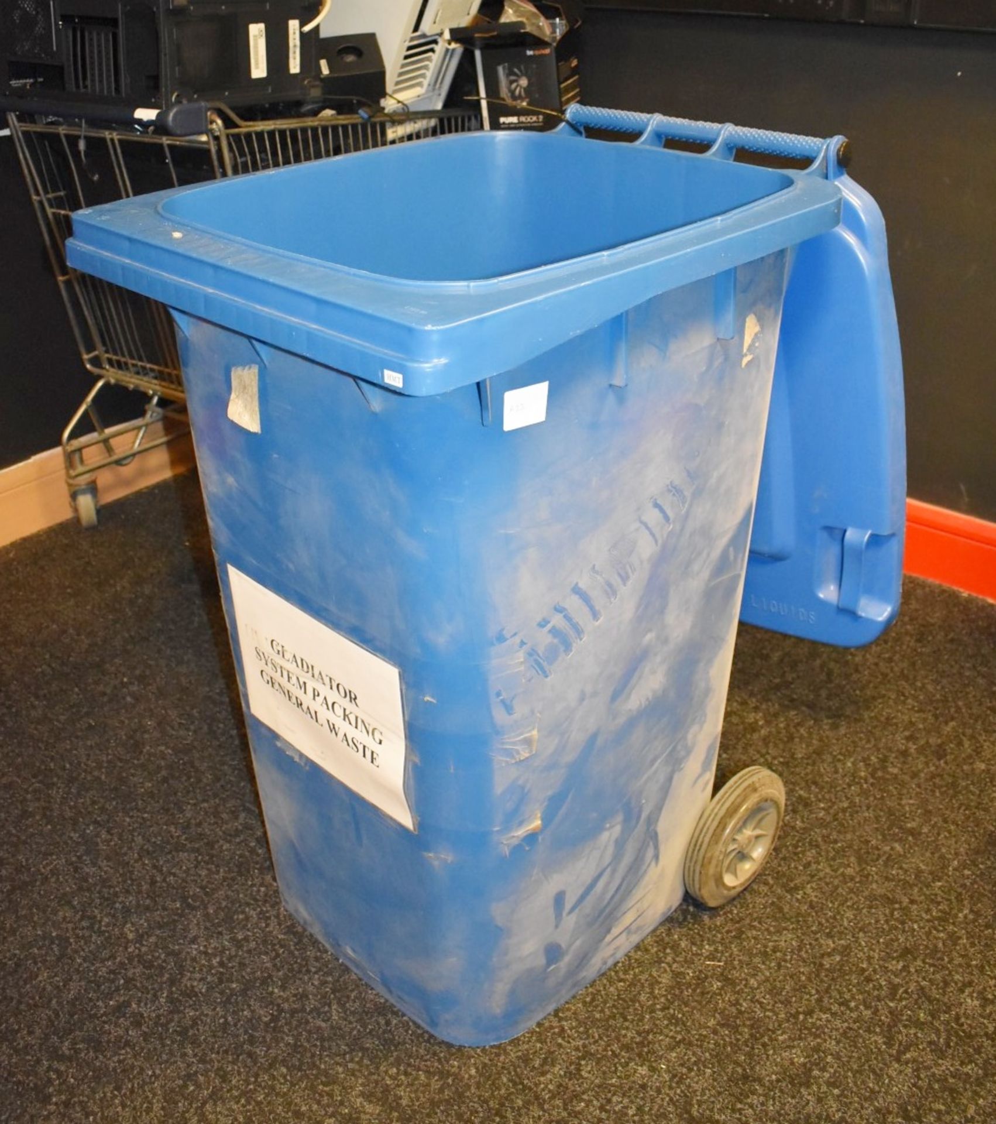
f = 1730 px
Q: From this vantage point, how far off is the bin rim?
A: Looks like 6 ft.
